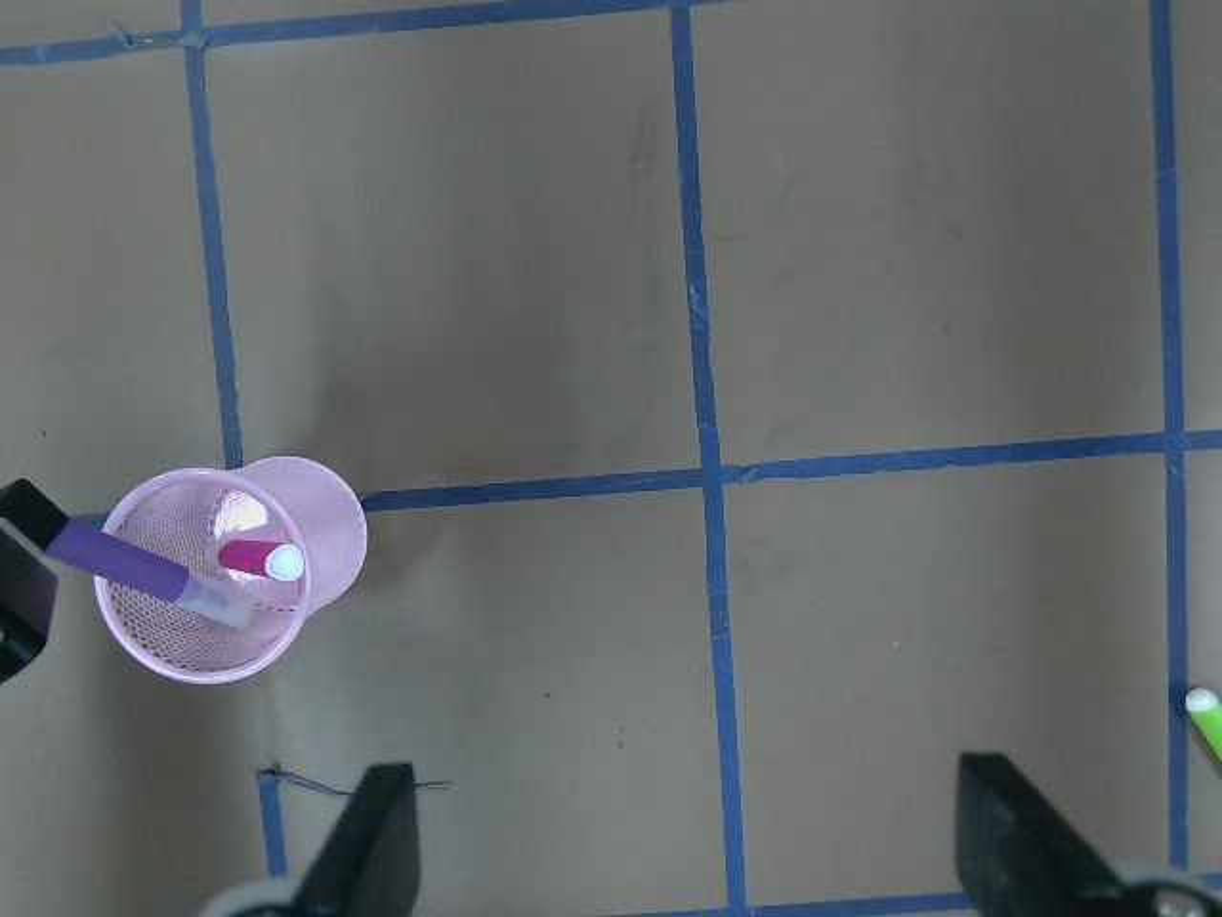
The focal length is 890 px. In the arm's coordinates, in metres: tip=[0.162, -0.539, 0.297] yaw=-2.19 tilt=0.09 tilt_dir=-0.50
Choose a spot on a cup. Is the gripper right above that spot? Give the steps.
Cup: at (170, 633)
Where the gripper would land: (647, 556)
Offset right in the picture: about -0.211 m
Offset up in the picture: about -0.020 m
Picture right, in the arm's axes = (cos(yaw), sin(yaw)) = (cos(-2.19), sin(-2.19)) = (-0.580, -0.814)
Picture up, in the arm's axes = (-sin(yaw), cos(yaw)) = (0.814, -0.580)
Move = offset right * picture right + offset up * picture up = -0.211 * (-0.580, -0.814) + (-0.020) * (0.814, -0.580) = (0.106, 0.183) m
New position = tip + move = (0.162, -0.539) + (0.106, 0.183) = (0.268, -0.356) m
Length of the move = sqrt(0.106^2 + 0.183^2) = 0.211 m
Lined up (within 0.02 m)? 0.211 >= 0.02, so no
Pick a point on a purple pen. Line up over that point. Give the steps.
Purple pen: at (123, 562)
Where the gripper would land: (647, 556)
Offset right in the picture: about -0.199 m
Offset up in the picture: about 0.019 m
Picture right, in the arm's axes = (cos(yaw), sin(yaw)) = (cos(-2.19), sin(-2.19)) = (-0.580, -0.814)
Picture up, in the arm's axes = (-sin(yaw), cos(yaw)) = (0.814, -0.580)
Move = offset right * picture right + offset up * picture up = -0.199 * (-0.580, -0.814) + 0.019 * (0.814, -0.580) = (0.131, 0.151) m
New position = tip + move = (0.162, -0.539) + (0.131, 0.151) = (0.293, -0.388) m
Length of the move = sqrt(0.131^2 + 0.151^2) = 0.200 m
Lined up to begin with (within 0.02 m)? 0.200 >= 0.02, so no
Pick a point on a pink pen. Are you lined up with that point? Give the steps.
Pink pen: at (256, 558)
Where the gripper would land: (647, 556)
Offset right in the picture: about -0.167 m
Offset up in the picture: about 0.014 m
Picture right, in the arm's axes = (cos(yaw), sin(yaw)) = (cos(-2.19), sin(-2.19)) = (-0.580, -0.814)
Picture up, in the arm's axes = (-sin(yaw), cos(yaw)) = (0.814, -0.580)
Move = offset right * picture right + offset up * picture up = -0.167 * (-0.580, -0.814) + 0.014 * (0.814, -0.580) = (0.108, 0.128) m
New position = tip + move = (0.162, -0.539) + (0.108, 0.128) = (0.270, -0.411) m
Length of the move = sqrt(0.108^2 + 0.128^2) = 0.167 m
Lined up (within 0.02 m)? 0.167 >= 0.02, so no
